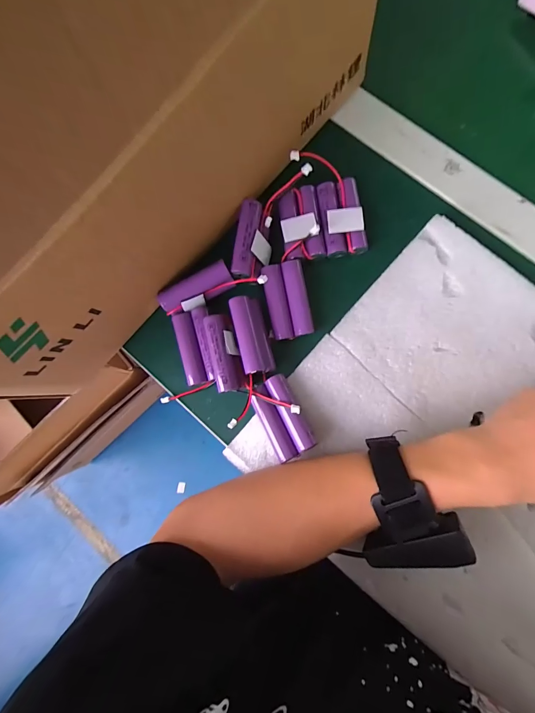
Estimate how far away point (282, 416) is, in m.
0.274
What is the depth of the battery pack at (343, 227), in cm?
30.9
